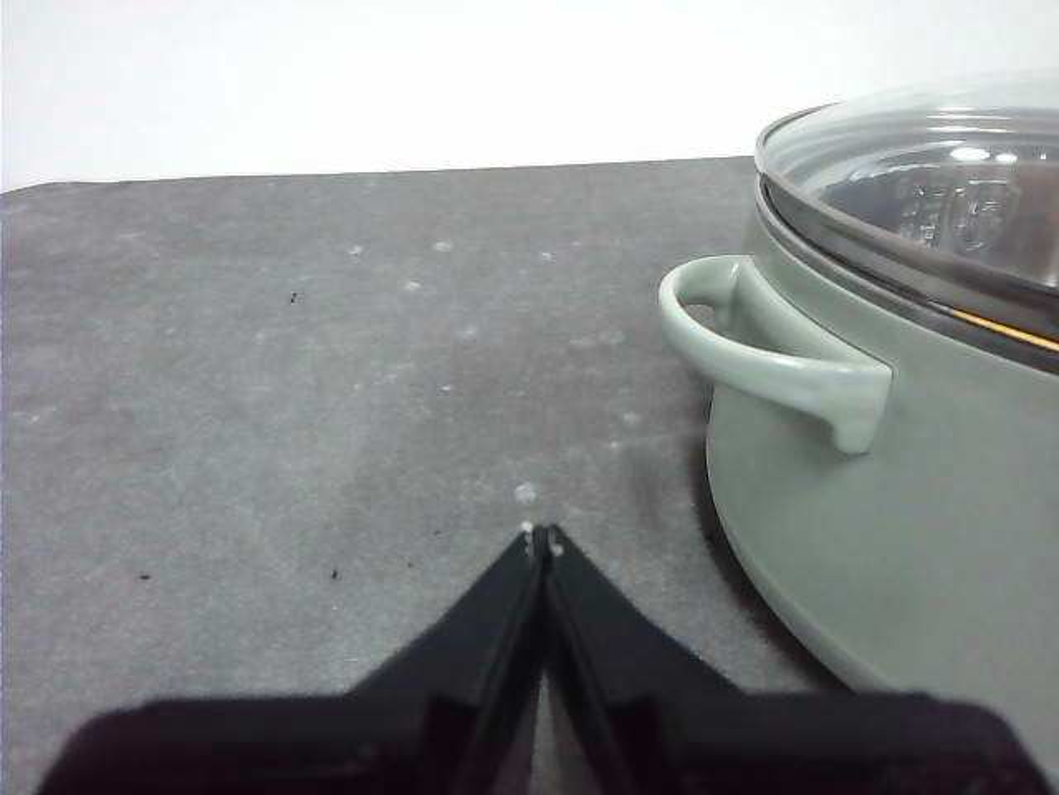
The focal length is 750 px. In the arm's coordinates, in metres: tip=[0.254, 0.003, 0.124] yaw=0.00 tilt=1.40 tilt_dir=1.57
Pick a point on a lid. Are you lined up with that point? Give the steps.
Lid: pixel (929, 183)
Where the gripper would land, going straight down: below the image
Offset right in the image: about 0.156 m
Offset up in the image: about 0.205 m
Image right, in the arm's axes = (cos(yaw), sin(yaw)) = (cos(0.00), sin(0.00)) = (1.000, 0.000)
Image up, in the arm's axes = (-sin(yaw), cos(yaw)) = (0.000, 1.000)
Move = offset right * image right + offset up * image up = 0.156 * (1.000, 0.000) + 0.205 * (0.000, 1.000) = (0.156, 0.205) m
Goal = tip + move = (0.254, 0.003) + (0.156, 0.205) = (0.410, 0.208) m
Length of the move = sqrt(0.156^2 + 0.205^2) = 0.258 m
Lined up (within 0.02 m)? 0.258 >= 0.02, so no
